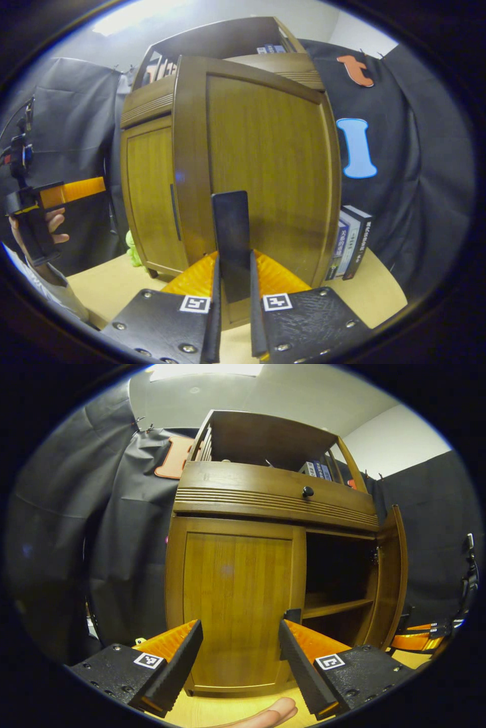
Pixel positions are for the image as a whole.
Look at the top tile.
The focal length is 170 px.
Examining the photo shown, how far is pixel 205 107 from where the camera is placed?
0.391 ft

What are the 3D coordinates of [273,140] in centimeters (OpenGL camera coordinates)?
(2.9, 4.2, -14.2)

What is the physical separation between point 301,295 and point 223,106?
160mm

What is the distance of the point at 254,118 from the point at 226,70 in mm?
64

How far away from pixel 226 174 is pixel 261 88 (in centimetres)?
10.4

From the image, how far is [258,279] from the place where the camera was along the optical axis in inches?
3.39

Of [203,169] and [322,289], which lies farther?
[203,169]

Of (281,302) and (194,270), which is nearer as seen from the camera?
(281,302)

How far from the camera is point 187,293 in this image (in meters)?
0.067

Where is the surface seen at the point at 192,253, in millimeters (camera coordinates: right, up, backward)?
(-41, -66, -117)

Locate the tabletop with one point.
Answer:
(107, 288)

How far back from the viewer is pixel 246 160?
13.2 centimetres

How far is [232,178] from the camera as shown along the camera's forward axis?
0.129 metres

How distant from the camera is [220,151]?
126mm

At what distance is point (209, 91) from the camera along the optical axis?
121 mm

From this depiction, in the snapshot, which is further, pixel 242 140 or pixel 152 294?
pixel 242 140

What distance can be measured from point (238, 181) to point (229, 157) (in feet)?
0.075

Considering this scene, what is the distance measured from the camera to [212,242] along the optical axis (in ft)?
0.401
